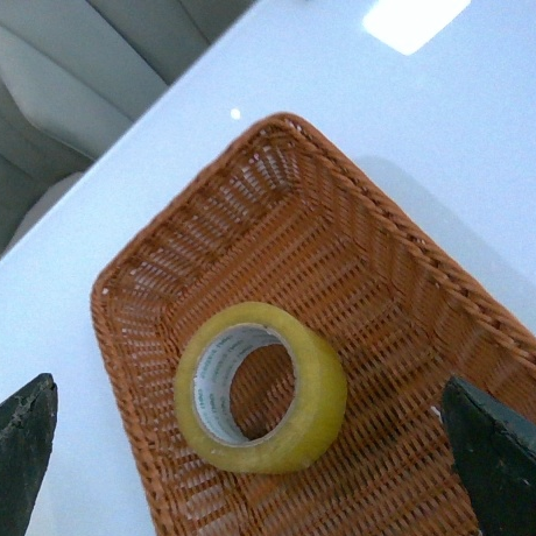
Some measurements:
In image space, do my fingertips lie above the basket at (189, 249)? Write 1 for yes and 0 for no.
0.
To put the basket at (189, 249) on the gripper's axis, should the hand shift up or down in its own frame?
Down.
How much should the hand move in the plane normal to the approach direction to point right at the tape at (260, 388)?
30 millimeters right / 180 millimeters down.
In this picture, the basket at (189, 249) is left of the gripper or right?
Left.
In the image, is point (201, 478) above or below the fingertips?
Below.
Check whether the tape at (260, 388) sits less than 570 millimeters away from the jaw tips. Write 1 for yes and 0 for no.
1
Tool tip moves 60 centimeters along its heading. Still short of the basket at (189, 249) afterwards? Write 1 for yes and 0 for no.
0
